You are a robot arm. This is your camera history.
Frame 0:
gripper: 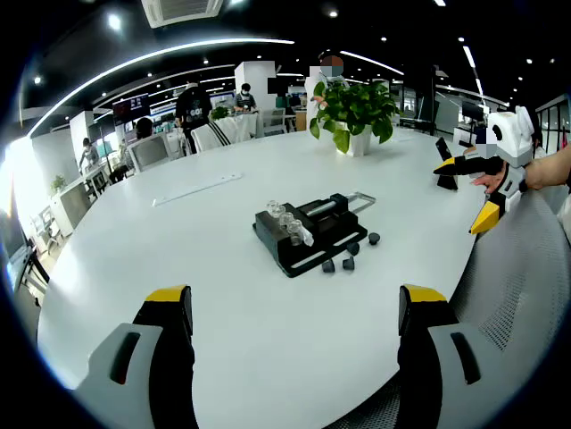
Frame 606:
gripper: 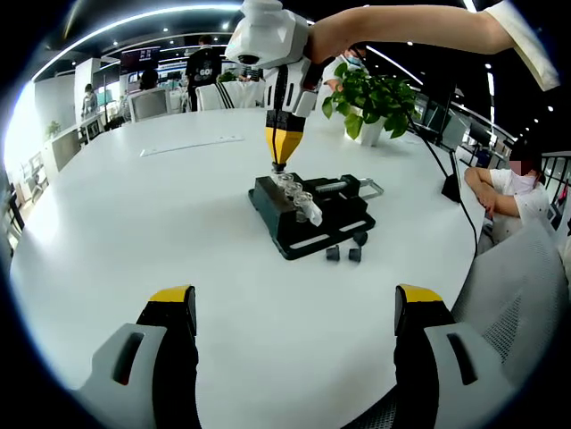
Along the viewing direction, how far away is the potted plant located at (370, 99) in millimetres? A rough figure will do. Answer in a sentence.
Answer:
The camera is 516 millimetres from the potted plant located at (370, 99).
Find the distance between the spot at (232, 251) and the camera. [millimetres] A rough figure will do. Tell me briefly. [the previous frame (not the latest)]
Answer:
290 millimetres or so.
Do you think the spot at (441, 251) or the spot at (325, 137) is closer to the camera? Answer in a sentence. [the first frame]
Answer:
It looks like the spot at (441, 251) is nearer.
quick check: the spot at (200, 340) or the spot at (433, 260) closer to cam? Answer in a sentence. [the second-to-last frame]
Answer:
Pretty sure it's the spot at (200, 340).
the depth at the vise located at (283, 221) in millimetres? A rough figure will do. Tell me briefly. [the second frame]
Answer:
206 millimetres.
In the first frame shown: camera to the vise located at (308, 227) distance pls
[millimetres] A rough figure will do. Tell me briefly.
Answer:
Approximately 261 millimetres.
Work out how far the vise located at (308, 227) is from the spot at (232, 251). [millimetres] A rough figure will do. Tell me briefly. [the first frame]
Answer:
roughly 130 millimetres
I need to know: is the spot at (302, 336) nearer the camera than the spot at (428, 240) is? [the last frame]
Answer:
yes
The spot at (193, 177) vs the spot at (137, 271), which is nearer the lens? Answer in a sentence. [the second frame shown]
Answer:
The spot at (137, 271) is nearer.
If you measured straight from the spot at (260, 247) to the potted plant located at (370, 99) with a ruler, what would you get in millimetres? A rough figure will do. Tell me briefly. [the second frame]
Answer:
Estimated: 587 millimetres.
